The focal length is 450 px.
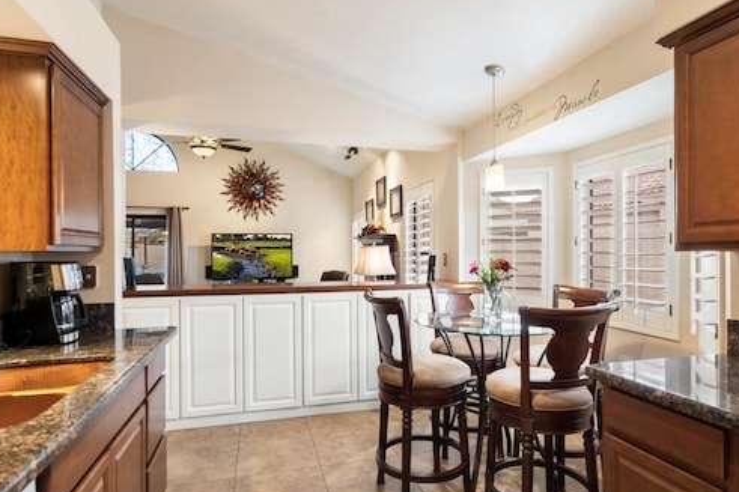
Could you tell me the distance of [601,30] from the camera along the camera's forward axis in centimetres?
246

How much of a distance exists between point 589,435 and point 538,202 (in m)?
2.35

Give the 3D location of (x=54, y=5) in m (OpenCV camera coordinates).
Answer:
(-1.22, -0.94, 1.81)

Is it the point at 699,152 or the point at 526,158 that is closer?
the point at 699,152

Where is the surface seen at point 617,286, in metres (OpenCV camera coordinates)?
(1.83, 0.30, 3.22)

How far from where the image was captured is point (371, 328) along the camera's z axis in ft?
12.3

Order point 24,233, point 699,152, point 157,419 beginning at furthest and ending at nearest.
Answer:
1. point 157,419
2. point 24,233
3. point 699,152

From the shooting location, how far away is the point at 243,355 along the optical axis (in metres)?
3.46

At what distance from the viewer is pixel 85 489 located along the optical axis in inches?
48.6

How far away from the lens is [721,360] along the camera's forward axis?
1563 millimetres

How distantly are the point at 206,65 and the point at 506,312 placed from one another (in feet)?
10.3

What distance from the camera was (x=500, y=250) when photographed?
410 centimetres

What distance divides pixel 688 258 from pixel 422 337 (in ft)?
6.77

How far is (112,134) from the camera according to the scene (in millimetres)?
2466

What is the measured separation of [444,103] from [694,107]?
8.03ft

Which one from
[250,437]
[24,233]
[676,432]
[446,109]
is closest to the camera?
[676,432]

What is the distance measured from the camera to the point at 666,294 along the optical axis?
280cm

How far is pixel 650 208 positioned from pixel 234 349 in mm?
3135

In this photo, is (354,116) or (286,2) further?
(354,116)

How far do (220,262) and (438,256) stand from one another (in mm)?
5067

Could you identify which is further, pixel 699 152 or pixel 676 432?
pixel 699 152

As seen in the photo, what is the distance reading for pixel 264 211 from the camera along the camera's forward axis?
8.49 metres

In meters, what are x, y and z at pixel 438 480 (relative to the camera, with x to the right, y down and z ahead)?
(0.34, 1.15, 2.15)
